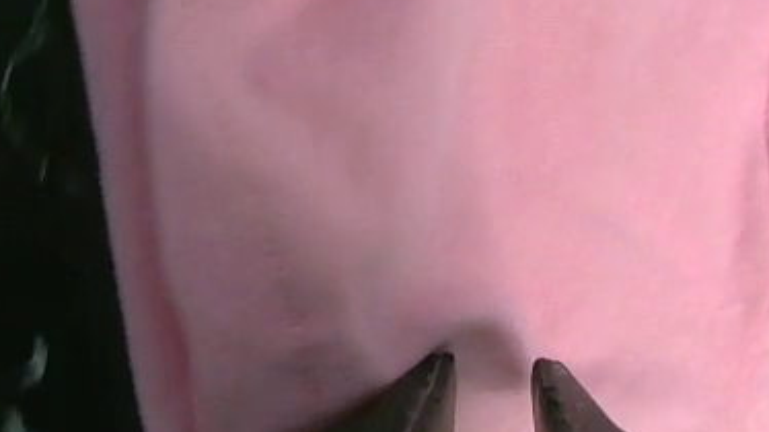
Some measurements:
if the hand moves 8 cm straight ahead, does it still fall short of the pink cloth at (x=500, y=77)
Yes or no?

No

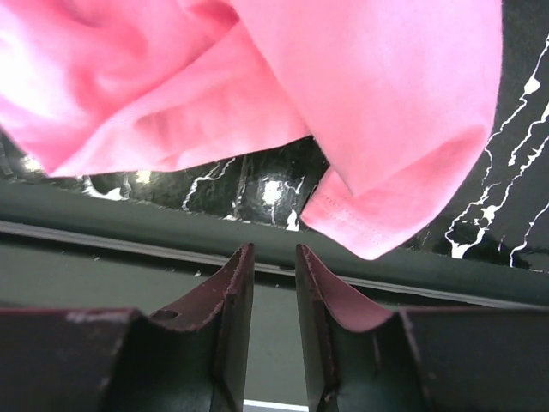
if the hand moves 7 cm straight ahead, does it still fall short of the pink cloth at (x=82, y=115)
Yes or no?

No

